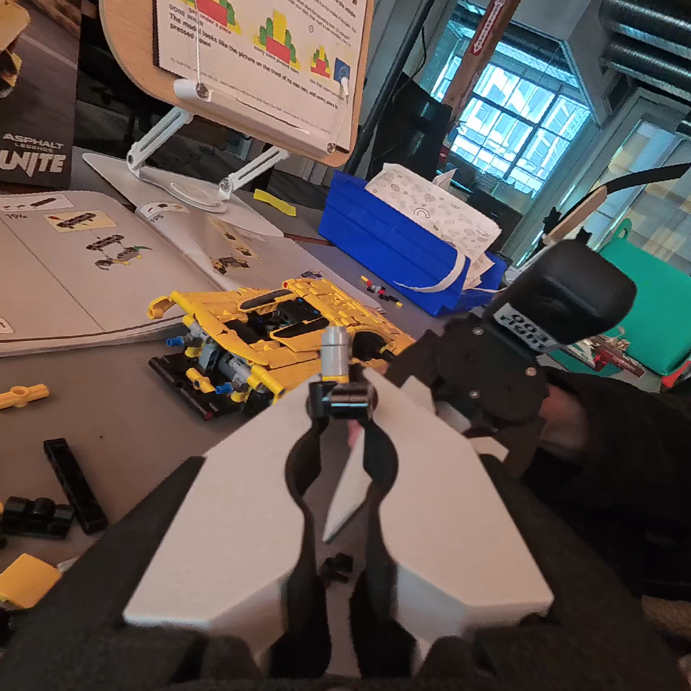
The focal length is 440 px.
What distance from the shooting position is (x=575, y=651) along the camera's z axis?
5.3 centimetres

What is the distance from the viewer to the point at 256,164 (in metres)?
0.649

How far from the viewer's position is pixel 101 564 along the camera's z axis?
0.219 ft

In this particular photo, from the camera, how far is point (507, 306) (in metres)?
0.239

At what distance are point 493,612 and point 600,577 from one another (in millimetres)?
20

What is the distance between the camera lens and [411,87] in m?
1.567

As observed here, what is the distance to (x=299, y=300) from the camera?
1.073 feet

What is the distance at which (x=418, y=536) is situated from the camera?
0.072 metres

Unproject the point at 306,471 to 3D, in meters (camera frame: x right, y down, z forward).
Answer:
(-0.009, 0.030, 0.099)

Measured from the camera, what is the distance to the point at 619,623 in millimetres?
57

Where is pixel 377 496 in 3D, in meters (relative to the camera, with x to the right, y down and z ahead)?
(0.016, 0.079, 0.212)

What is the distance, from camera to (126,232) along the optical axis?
396mm

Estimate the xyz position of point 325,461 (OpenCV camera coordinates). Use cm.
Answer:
(-1.3, 8.1, 28.6)
